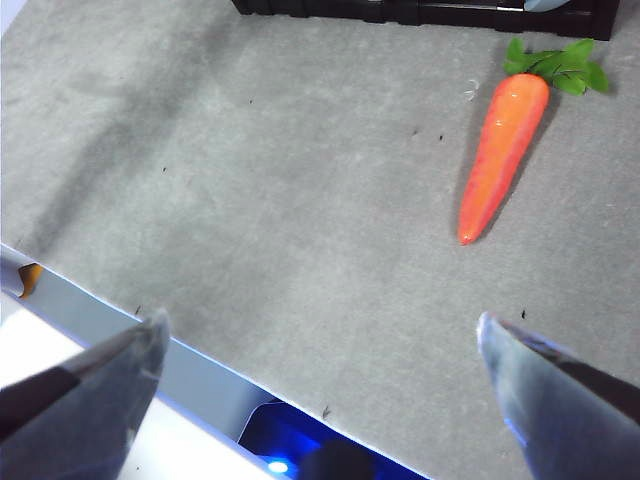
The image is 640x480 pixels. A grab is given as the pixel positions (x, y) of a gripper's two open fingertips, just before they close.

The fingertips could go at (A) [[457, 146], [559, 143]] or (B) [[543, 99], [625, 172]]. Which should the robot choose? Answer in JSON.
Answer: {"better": "A", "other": "finger_hits_object"}

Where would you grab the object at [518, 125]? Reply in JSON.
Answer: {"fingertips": [[461, 160], [530, 177]]}

